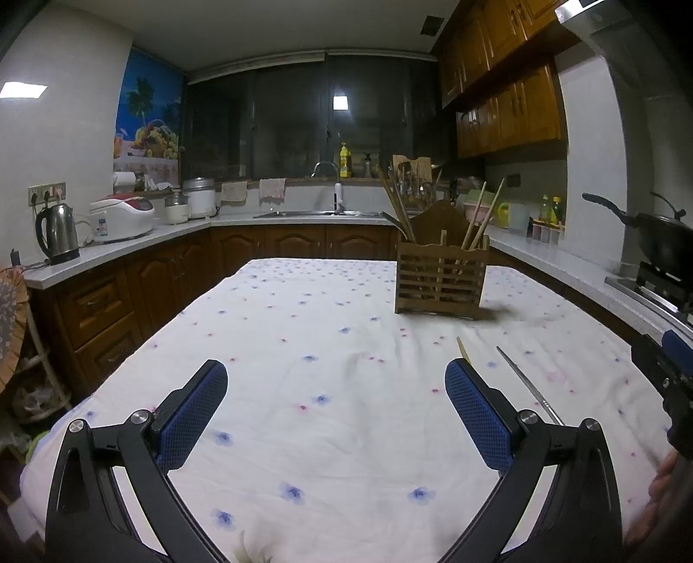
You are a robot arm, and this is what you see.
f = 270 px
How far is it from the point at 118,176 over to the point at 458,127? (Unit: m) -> 2.402 m or so.
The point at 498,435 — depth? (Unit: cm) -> The point at 498,435 sits about 6.0 cm away.
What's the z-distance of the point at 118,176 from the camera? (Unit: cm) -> Looks like 114.3 cm.
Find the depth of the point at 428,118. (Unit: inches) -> 69.7 in from the camera.
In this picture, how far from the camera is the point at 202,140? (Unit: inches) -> Maybe 76.7 in.
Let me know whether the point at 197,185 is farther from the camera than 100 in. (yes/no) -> no
